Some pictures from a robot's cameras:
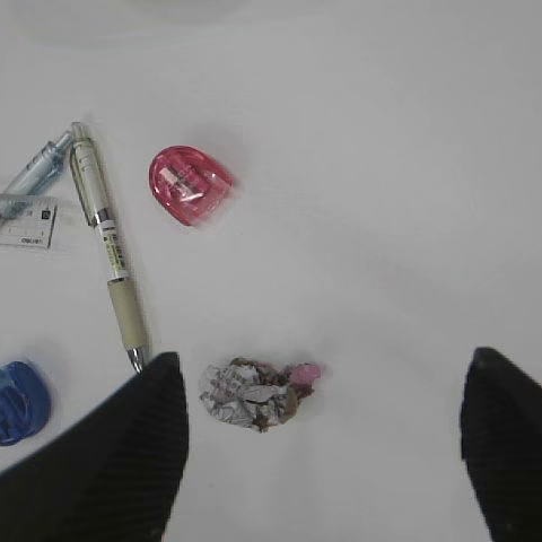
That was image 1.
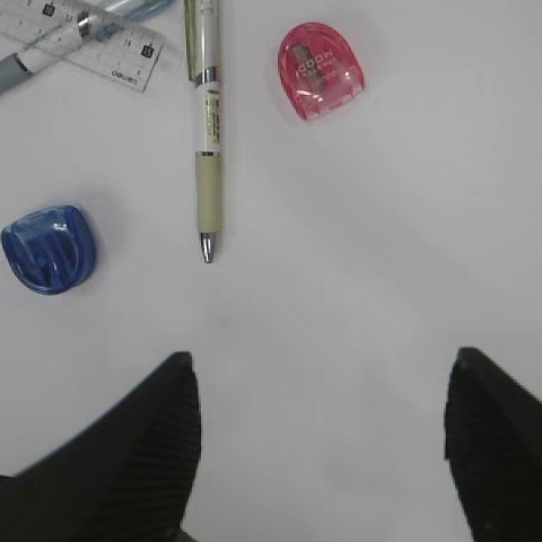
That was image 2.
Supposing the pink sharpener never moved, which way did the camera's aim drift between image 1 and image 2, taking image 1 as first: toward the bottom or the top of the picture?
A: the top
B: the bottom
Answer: B
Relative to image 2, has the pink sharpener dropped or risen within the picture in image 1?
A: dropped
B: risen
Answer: A
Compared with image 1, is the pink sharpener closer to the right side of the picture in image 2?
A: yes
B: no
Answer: A
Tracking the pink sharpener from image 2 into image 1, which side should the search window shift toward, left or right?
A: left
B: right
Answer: A
